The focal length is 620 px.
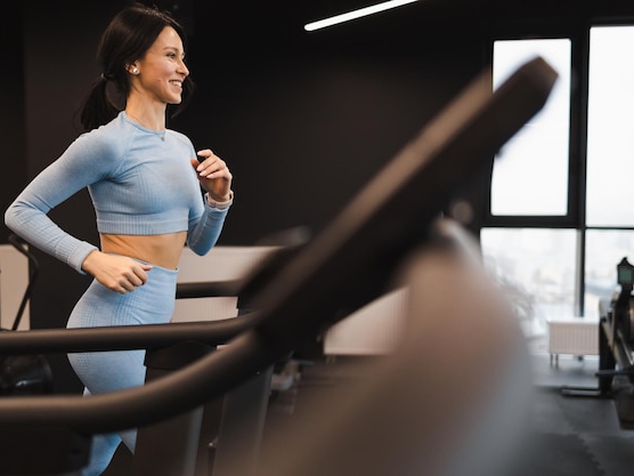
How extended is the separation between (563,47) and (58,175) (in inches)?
201

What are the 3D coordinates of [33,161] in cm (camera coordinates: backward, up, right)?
(-355, 43, -161)

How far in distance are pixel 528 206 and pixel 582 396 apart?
1688 millimetres

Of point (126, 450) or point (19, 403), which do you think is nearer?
point (19, 403)

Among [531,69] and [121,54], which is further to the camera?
[121,54]

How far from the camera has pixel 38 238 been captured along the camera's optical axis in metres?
1.25

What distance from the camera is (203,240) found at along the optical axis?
152cm

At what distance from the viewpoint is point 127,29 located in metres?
1.37

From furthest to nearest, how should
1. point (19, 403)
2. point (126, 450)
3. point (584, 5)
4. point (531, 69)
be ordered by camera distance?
1. point (584, 5)
2. point (126, 450)
3. point (19, 403)
4. point (531, 69)

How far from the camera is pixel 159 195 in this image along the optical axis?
1.35 metres

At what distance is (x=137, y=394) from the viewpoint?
23.5 inches

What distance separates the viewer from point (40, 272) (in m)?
3.67

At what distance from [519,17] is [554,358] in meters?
2.92

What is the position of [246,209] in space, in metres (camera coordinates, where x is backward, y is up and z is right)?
(-5.42, 0.25, -0.61)

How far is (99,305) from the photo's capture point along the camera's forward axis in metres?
1.30

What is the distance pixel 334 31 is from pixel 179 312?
2.65 m

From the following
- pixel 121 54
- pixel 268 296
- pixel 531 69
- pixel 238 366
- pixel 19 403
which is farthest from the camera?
pixel 121 54

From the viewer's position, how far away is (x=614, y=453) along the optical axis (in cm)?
347

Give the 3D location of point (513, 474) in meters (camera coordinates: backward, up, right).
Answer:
(-0.37, -0.14, 0.12)

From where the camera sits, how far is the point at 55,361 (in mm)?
3768

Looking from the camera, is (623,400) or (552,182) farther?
(552,182)

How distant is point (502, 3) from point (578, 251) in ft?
7.20

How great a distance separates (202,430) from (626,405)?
289 cm
